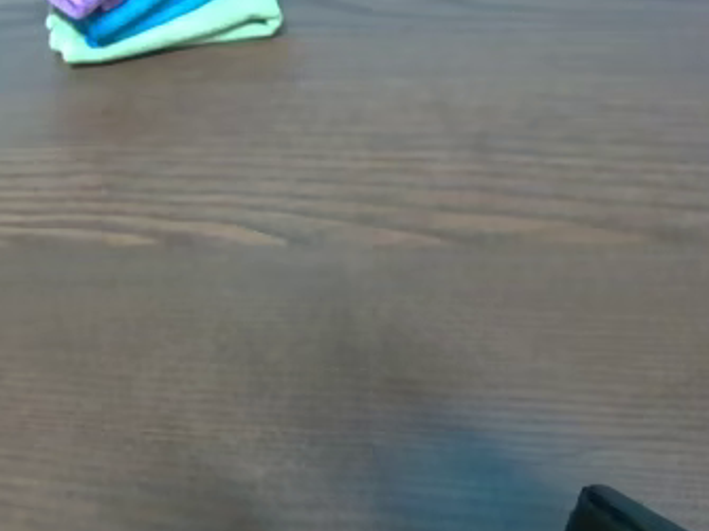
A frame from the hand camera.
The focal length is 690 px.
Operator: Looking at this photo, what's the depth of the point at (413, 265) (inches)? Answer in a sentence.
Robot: The depth of the point at (413, 265) is 12.2 in.
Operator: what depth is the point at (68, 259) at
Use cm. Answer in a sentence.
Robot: The camera sees the point at (68, 259) at a depth of 31.1 cm.
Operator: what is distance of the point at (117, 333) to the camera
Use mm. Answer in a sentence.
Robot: Measured from the camera, the point at (117, 333) is 281 mm away.
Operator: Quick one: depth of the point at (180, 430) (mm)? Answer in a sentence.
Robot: Looking through the camera, the point at (180, 430) is about 250 mm away.
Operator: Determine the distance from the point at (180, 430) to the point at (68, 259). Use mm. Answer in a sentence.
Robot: The distance of the point at (180, 430) from the point at (68, 259) is about 114 mm.
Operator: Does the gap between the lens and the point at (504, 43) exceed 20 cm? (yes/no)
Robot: Yes
